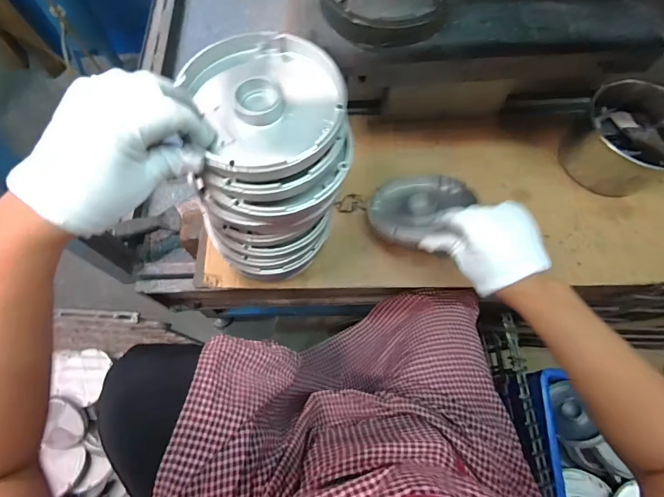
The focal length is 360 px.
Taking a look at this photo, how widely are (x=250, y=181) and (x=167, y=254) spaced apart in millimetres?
449

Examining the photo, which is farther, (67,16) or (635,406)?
(67,16)

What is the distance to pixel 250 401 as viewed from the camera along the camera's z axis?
44.6cm

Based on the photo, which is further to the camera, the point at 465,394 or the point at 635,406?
the point at 465,394

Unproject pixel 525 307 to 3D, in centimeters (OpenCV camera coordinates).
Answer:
(20.3, 6.2, 41.1)

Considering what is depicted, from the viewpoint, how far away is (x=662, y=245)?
0.564 m

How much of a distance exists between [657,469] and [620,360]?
9.3cm

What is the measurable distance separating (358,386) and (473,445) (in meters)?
0.261

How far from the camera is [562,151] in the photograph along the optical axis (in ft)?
2.063

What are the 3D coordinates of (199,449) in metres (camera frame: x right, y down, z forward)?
(-0.146, 0.217, 0.387)

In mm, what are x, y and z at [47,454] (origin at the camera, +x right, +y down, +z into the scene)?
(-660, 477, 795)

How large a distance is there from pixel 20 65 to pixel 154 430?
203.2 cm

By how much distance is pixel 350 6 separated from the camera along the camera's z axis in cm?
46.8

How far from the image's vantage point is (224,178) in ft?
0.924

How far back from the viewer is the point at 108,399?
0.413 meters

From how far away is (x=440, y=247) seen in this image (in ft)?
1.439

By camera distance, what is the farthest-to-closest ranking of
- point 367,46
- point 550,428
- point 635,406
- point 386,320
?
1. point 550,428
2. point 386,320
3. point 367,46
4. point 635,406

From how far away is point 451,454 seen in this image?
47.6 centimetres

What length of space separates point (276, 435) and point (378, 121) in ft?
1.621

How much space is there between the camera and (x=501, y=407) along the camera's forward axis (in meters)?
0.569

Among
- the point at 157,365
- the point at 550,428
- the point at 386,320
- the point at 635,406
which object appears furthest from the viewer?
the point at 550,428

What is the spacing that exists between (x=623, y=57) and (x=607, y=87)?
0.038 meters

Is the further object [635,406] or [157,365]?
[157,365]
